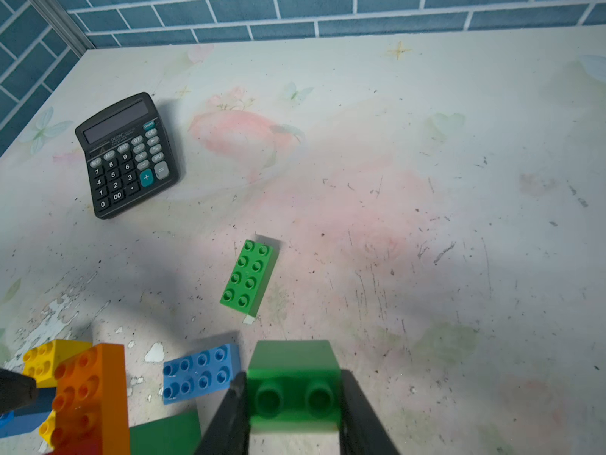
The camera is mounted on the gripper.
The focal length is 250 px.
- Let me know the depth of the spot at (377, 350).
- 0.217 meters, roughly.
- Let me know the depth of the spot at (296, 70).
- 0.402 meters, roughly.
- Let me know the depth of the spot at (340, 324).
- 0.230 meters, roughly.
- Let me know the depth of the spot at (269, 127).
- 0.358 meters, roughly.
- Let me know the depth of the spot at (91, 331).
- 0.267 meters, roughly.
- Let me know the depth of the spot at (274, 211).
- 0.296 meters, roughly.
